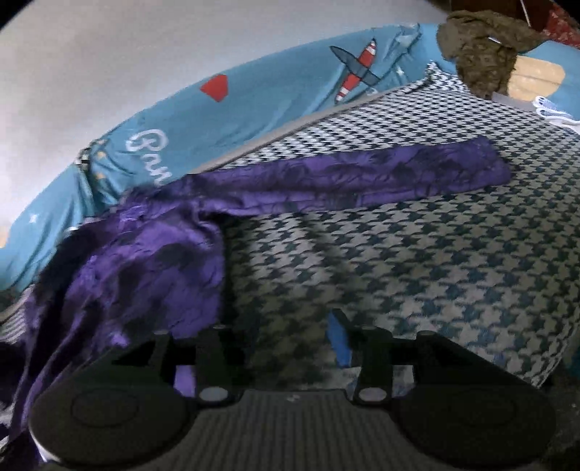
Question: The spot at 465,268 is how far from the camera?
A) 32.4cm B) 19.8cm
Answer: B

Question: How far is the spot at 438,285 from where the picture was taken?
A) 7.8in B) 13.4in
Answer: A

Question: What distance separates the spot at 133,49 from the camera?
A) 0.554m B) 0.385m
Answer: B

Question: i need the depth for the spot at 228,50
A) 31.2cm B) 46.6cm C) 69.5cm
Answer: B

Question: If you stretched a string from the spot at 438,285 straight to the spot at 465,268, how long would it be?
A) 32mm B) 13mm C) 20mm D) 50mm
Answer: A

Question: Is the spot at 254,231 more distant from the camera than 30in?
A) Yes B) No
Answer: B

